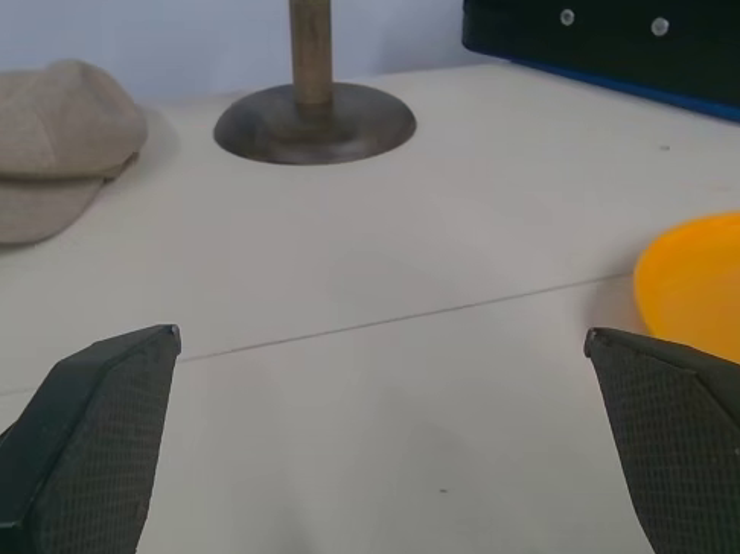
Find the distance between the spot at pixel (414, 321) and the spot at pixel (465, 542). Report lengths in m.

0.113 metres.

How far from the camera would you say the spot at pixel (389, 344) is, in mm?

254 millimetres.

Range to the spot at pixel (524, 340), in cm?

25.6 centimetres.

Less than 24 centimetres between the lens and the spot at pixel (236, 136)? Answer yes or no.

No.

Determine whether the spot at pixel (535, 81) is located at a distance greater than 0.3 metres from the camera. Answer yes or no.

Yes.

